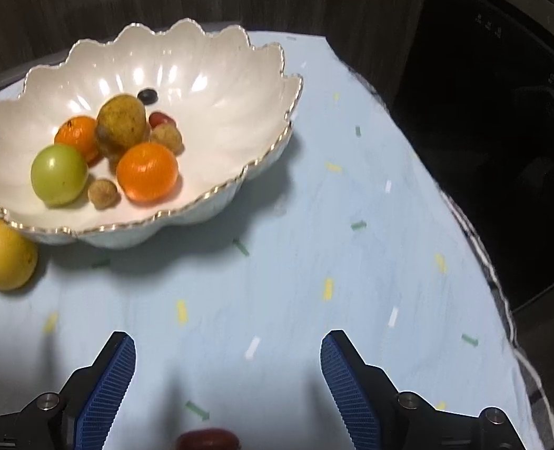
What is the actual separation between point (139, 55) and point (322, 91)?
0.679ft

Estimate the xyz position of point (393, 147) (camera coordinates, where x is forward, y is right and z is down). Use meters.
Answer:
(0.293, 0.113, -0.075)

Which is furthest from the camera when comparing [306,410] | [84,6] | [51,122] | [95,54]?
[84,6]

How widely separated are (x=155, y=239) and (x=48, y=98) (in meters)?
0.21

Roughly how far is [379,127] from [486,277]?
0.17m

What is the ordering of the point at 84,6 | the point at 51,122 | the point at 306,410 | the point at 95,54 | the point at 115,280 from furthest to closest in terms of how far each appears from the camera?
the point at 84,6 → the point at 95,54 → the point at 51,122 → the point at 115,280 → the point at 306,410

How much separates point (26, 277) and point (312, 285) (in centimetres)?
20.2

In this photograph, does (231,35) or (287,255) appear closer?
(287,255)

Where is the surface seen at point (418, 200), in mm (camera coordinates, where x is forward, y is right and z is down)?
(260, 122, -22)

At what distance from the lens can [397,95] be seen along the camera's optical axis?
0.77 meters

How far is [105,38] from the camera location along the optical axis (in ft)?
1.71

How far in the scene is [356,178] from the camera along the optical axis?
0.884ft

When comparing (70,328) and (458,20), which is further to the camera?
(458,20)

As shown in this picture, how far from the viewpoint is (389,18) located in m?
0.62

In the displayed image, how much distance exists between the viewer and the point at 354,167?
0.28 meters

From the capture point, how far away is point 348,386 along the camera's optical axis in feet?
0.29

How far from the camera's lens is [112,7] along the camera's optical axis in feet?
1.54

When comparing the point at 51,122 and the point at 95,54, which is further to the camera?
the point at 95,54

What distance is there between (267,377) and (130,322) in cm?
9.2

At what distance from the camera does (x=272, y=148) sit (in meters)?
0.19

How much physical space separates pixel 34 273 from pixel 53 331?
0.05 meters

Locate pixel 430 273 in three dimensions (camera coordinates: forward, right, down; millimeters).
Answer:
(223, 117, 34)

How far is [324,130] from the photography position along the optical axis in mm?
302
